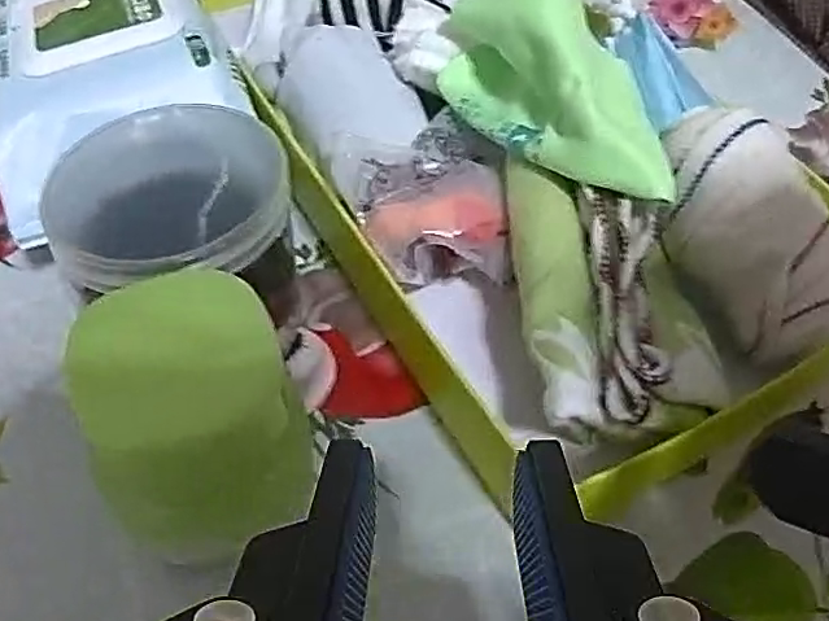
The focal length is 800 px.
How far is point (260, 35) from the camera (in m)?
0.333
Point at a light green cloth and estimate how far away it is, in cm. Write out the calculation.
Pixel: (531, 81)
Opposite edges: (495, 140), (623, 64)
Apparent span = sqrt((623 - 495)**2 + (140 - 64)**2) = 149 px
True span ~ 4.7 cm
Depth = focal length * true span / apparent span = 800 * 4.7 / 149 = 25.2 cm
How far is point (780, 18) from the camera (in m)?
0.656
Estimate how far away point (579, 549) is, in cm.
9.4
